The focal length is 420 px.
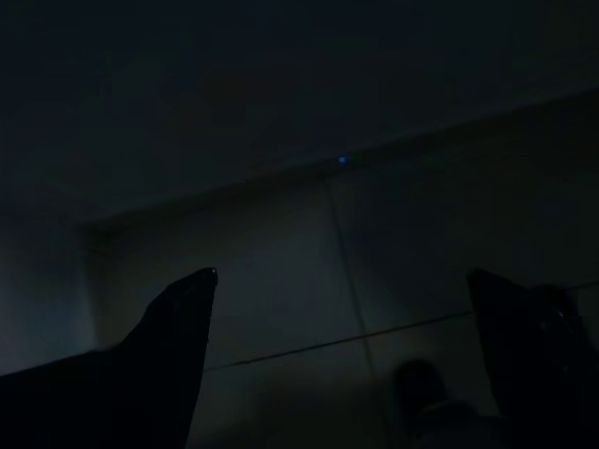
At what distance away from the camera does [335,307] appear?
25.93 inches

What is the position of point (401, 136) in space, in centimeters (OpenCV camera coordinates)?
(14.8, -12.7, 60.0)

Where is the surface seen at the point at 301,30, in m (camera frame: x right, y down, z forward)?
(0.001, -0.158, 0.341)

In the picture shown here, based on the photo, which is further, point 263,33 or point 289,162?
point 289,162

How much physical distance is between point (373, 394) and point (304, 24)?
0.529m

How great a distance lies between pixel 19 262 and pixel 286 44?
0.434 metres

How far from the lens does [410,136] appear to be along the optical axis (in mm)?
606

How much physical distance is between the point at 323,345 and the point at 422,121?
1.207 feet

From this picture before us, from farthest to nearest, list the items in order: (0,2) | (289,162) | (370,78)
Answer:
(289,162), (370,78), (0,2)

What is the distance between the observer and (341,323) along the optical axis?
65.4 cm

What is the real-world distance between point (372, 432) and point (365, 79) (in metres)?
0.508

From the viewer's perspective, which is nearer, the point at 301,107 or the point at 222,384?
the point at 301,107

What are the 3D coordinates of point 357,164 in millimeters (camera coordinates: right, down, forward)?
(94, -97, 679)

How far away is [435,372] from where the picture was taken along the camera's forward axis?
2.043ft

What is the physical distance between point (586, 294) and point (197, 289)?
68.8cm

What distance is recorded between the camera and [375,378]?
0.634 meters

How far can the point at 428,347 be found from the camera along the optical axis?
63.1 centimetres

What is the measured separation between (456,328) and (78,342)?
556 mm

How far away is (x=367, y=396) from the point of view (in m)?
0.632

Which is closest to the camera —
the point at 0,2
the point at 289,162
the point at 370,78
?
the point at 0,2

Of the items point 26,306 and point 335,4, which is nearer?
point 335,4

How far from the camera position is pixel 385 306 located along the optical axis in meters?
0.650

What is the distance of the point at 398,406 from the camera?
625 millimetres
